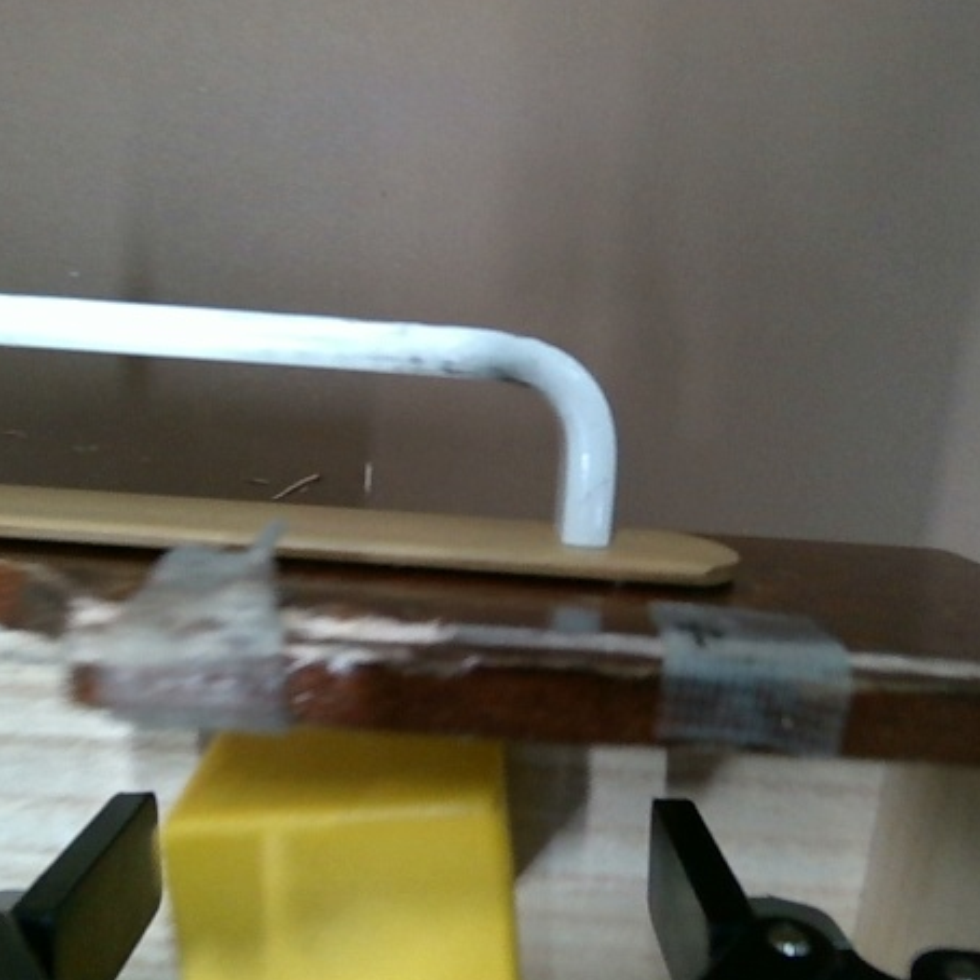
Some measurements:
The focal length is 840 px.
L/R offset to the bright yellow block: left: 0.3 inches
